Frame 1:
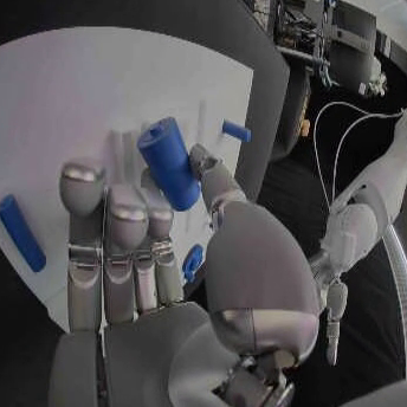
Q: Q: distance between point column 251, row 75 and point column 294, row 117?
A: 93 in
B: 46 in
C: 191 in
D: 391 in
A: B
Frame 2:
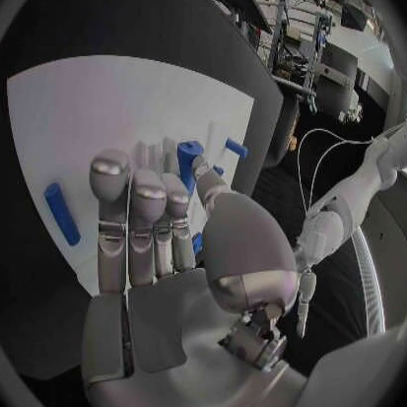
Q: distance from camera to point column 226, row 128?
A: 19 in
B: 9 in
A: B
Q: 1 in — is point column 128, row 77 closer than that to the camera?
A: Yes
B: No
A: B
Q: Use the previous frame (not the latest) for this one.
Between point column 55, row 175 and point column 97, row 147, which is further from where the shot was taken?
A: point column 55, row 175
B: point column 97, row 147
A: B
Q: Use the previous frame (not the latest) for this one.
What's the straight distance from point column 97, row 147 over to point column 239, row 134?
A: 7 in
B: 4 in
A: A
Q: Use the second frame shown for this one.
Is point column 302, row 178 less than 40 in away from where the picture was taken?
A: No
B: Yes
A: A
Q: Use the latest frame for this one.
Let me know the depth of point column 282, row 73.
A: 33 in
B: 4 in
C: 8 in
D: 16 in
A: A
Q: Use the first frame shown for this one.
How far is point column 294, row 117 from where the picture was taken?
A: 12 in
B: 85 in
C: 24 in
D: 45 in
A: D
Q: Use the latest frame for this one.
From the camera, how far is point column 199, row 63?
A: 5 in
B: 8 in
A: A
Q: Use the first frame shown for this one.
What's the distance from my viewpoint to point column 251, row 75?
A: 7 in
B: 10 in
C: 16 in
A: B
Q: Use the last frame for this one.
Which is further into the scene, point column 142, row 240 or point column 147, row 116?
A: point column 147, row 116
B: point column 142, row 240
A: A
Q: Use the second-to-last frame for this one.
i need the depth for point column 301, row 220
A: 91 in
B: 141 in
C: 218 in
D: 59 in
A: D
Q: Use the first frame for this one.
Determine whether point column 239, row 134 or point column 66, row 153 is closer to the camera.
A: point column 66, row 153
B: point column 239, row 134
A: A
